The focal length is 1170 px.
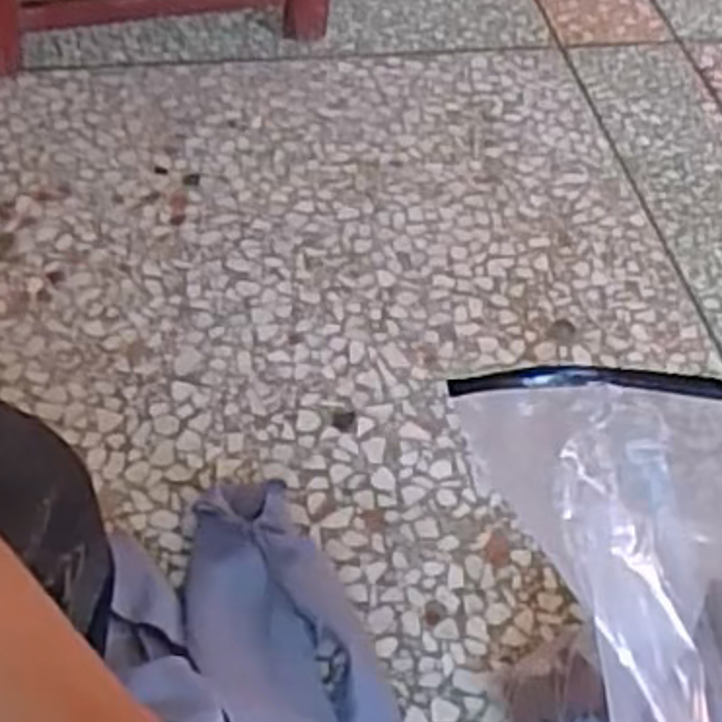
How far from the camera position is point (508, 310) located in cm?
107.4

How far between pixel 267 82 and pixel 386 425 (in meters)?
0.463

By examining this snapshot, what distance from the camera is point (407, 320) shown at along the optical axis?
106.0 centimetres

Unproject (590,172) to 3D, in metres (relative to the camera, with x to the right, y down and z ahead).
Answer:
(0.238, -0.196, 1.203)

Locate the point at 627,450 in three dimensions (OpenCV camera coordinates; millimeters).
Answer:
(144, 48, 635)

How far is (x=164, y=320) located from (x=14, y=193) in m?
0.210

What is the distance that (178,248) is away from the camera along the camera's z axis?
107.9cm

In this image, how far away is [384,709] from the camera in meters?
0.832

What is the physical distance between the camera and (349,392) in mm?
996

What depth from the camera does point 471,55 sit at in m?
1.302

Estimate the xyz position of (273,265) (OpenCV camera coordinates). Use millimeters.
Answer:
(-81, -89, 1083)

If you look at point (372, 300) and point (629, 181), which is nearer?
point (372, 300)

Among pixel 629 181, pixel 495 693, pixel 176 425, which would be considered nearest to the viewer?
pixel 495 693

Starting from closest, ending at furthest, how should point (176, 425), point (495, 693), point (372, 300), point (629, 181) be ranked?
point (495, 693) < point (176, 425) < point (372, 300) < point (629, 181)

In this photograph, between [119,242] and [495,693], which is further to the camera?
[119,242]

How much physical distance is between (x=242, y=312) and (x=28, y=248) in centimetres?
20.4

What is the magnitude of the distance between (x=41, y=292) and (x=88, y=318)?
5.1 centimetres

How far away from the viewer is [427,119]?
1233mm

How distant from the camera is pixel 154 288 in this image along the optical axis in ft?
3.434

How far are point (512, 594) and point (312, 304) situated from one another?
325 mm

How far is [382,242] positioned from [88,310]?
0.281m

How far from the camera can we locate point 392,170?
117.7 cm
